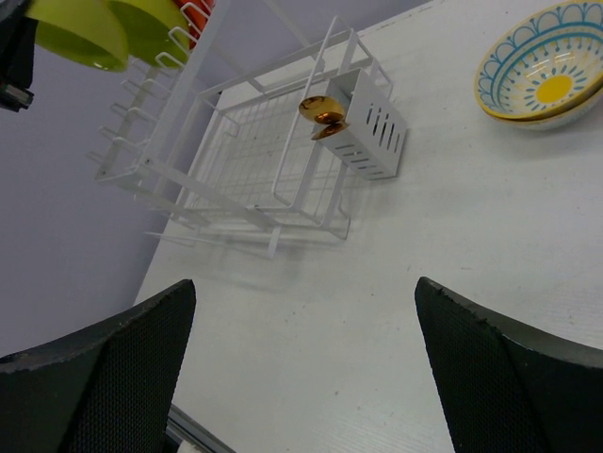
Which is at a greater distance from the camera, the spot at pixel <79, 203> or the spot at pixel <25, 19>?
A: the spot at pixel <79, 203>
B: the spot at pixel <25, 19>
A
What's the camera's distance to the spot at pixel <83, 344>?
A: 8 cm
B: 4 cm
A
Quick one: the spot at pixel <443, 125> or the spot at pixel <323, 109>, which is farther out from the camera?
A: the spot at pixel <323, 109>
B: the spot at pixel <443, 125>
B
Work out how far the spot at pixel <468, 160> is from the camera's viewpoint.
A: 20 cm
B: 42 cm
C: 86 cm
B
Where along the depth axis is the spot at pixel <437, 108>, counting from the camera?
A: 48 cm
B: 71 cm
A
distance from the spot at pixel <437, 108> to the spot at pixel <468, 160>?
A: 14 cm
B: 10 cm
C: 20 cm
B
